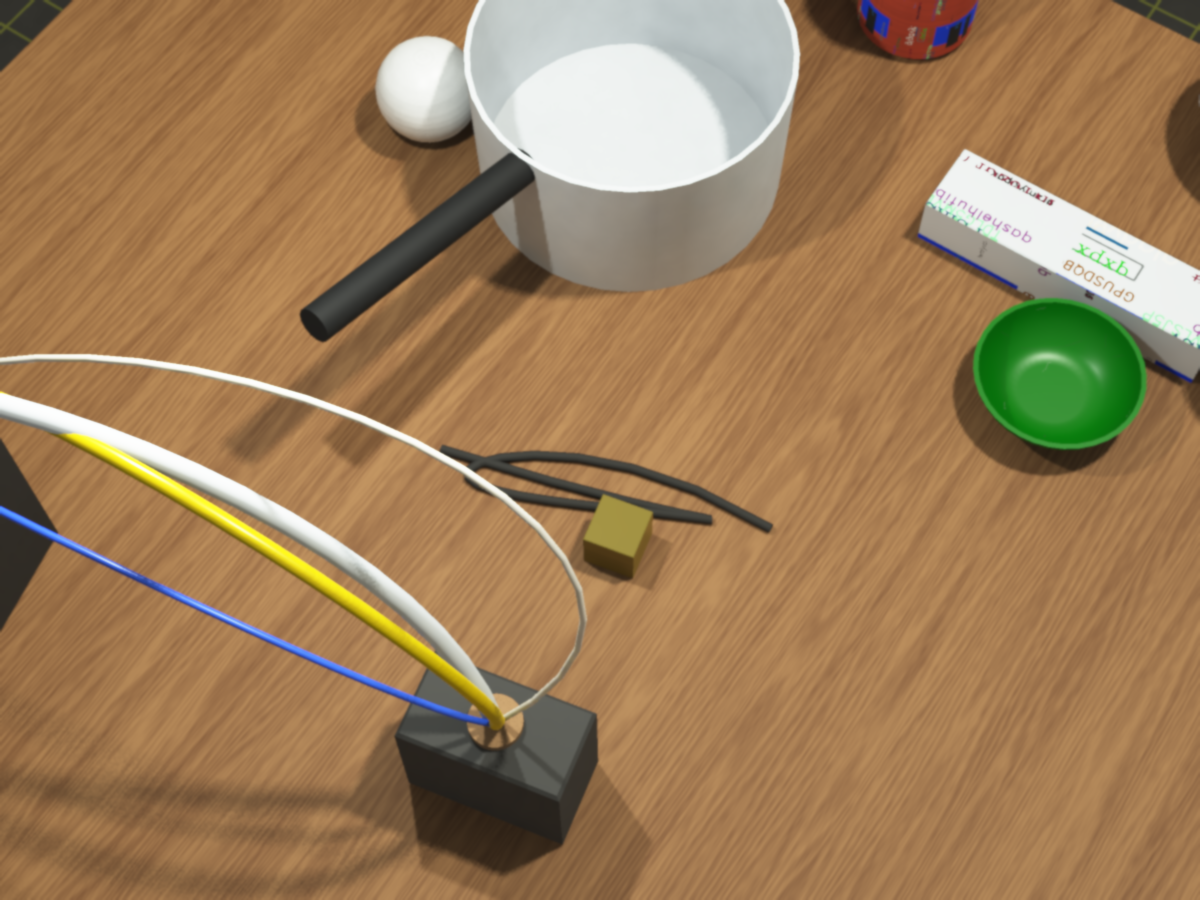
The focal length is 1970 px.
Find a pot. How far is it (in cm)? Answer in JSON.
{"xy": [609, 129], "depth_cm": 128.7}
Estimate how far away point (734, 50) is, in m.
1.28
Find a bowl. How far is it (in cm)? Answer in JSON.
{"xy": [1059, 373], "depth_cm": 120.3}
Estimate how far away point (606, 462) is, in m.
1.18
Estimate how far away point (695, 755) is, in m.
1.10
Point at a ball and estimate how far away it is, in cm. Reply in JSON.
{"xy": [424, 89], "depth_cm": 123.4}
